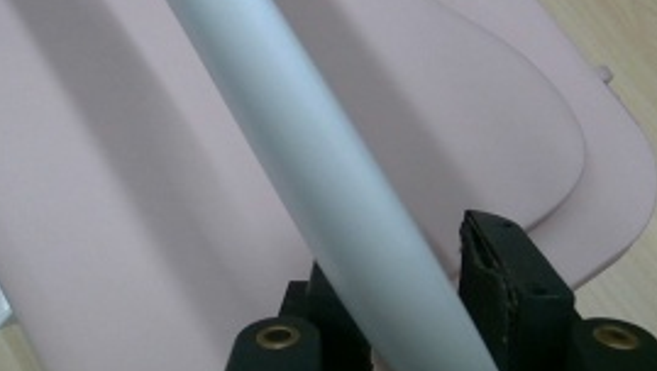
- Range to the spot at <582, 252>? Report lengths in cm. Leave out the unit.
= 14
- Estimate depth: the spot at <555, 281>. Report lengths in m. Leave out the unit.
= 0.08
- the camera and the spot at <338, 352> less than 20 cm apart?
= Yes
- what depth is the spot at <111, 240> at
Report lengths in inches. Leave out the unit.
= 5
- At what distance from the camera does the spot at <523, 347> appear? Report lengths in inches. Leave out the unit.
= 3
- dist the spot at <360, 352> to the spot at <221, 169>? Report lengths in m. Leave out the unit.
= 0.08
